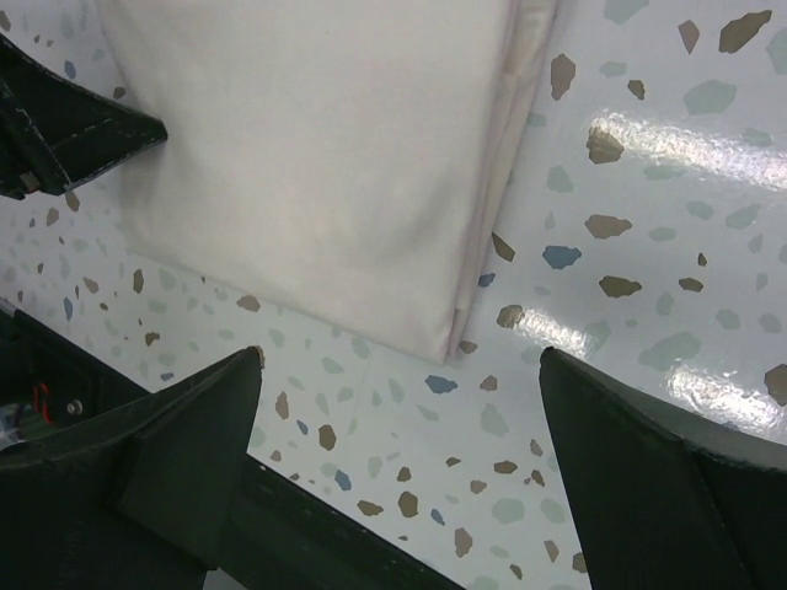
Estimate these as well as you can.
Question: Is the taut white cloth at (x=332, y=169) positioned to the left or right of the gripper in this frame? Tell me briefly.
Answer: Left, no doubt.

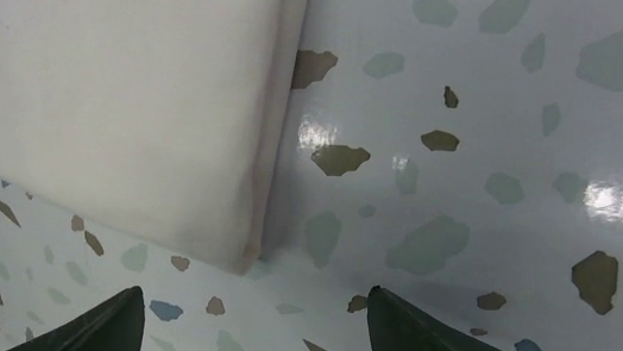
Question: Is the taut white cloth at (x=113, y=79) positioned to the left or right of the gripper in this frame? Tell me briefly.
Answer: Left, no doubt.

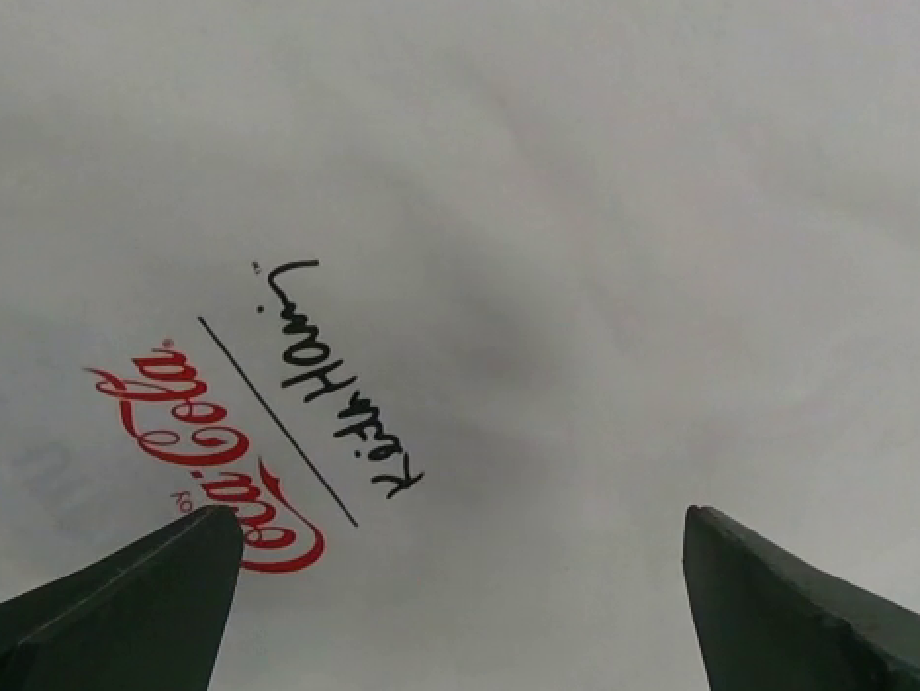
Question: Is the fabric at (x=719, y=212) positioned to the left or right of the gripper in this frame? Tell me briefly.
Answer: Right, no doubt.

